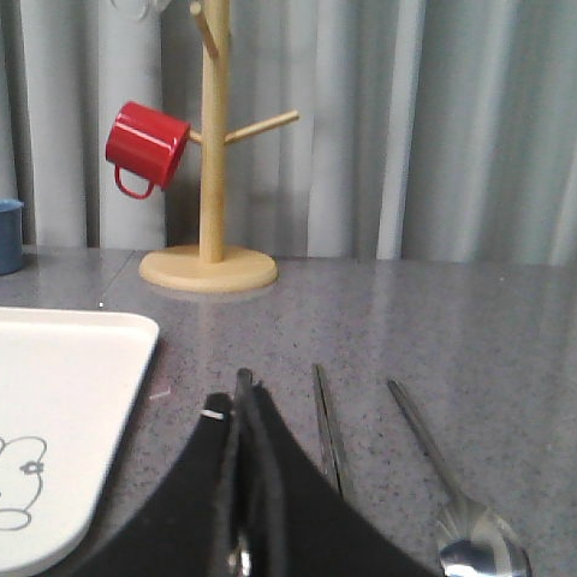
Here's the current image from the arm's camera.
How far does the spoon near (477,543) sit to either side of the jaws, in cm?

Right: 10.3 cm.

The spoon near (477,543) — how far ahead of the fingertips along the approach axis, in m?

0.103 m.

